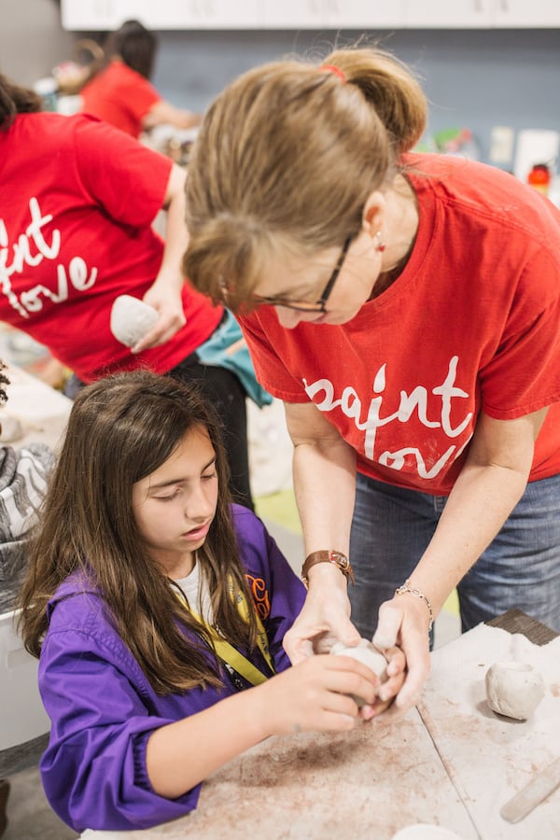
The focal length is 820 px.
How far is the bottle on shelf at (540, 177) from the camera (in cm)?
316.2
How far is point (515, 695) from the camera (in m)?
1.01
